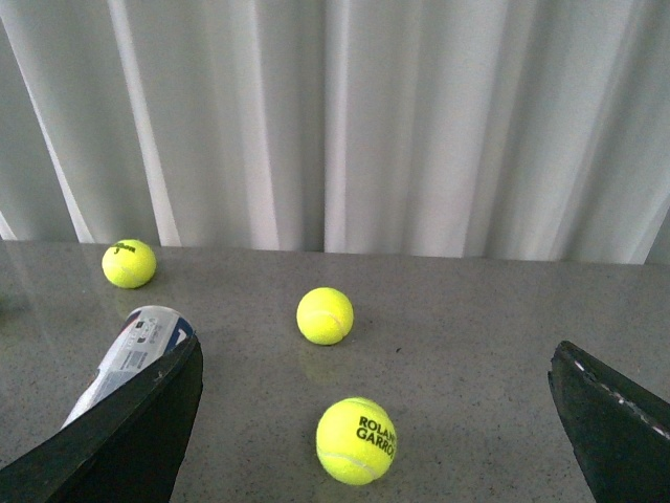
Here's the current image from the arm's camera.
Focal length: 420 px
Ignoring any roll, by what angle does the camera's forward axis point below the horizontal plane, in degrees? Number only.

30

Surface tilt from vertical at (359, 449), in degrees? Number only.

38

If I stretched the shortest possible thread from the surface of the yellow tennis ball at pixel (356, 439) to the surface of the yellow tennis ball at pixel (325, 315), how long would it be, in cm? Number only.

12.5

